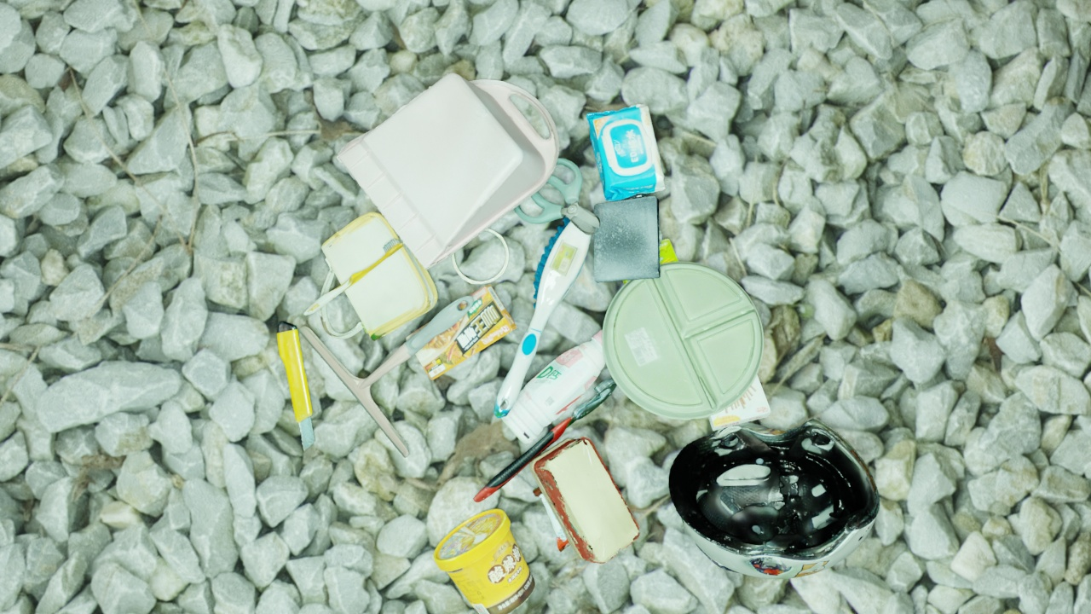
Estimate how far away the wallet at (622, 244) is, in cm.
112.8
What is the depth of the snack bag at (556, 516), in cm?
116.1
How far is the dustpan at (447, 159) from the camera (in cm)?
113.0
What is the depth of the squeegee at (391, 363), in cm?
110.6
